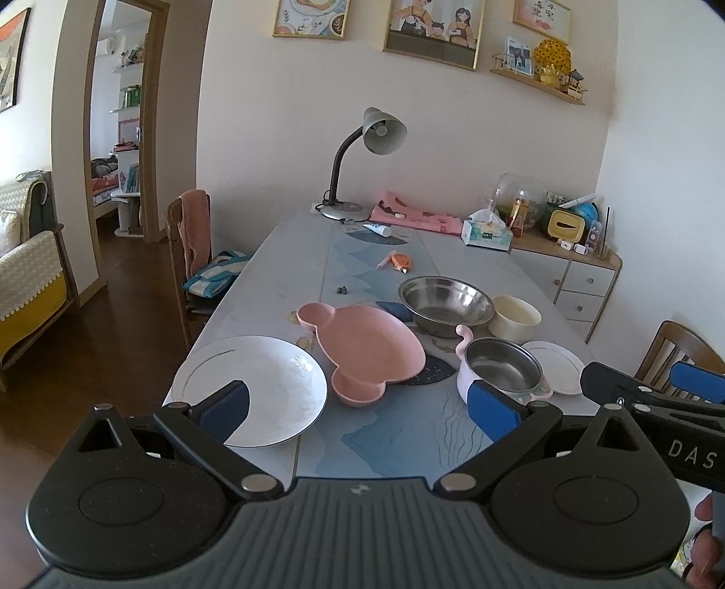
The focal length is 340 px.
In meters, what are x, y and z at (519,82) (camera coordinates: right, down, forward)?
(0.686, -0.938, 1.104)

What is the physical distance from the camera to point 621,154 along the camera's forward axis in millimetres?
1092

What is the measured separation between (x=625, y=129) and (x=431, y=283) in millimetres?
1347

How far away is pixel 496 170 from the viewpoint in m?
1.31

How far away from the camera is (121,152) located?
243.2cm

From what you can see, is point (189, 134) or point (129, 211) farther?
point (129, 211)

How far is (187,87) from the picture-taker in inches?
82.32

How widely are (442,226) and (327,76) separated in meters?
0.75

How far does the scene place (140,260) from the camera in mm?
2344

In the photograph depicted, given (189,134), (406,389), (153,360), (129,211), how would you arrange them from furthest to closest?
(129,211) → (189,134) → (153,360) → (406,389)

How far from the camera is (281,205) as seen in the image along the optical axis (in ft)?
4.57

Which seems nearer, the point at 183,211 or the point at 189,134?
the point at 183,211

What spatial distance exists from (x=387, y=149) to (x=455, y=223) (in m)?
0.40

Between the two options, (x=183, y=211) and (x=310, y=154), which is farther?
(x=310, y=154)

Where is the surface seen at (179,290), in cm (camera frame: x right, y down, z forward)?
(-64.0, -4.0, 108.9)

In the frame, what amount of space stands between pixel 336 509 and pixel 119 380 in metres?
1.70

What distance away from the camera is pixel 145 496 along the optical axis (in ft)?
0.15

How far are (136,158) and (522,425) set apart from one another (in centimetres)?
343.3

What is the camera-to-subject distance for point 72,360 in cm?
128.7

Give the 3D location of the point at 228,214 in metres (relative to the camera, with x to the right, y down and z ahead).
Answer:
(-0.585, -0.390, 1.412)

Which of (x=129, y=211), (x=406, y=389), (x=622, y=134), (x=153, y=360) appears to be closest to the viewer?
(x=406, y=389)

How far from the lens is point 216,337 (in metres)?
0.53

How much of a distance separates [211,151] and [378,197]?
2.476ft
